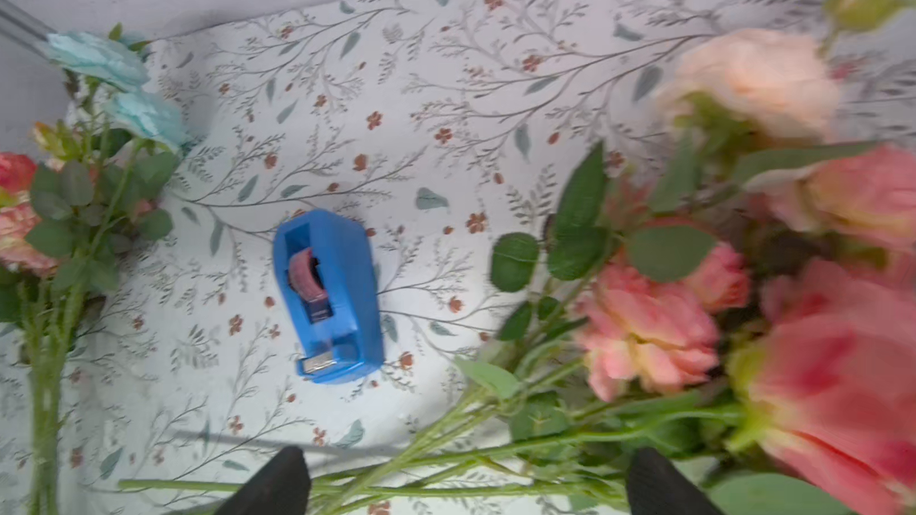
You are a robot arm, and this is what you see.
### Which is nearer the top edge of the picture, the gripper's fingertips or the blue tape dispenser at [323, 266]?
the blue tape dispenser at [323, 266]

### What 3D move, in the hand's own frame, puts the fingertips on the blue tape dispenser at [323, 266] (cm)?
10.6 centimeters to the left / 4.2 centimeters down / 17.7 centimeters forward

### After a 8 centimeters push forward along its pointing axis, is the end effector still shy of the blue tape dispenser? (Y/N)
Y

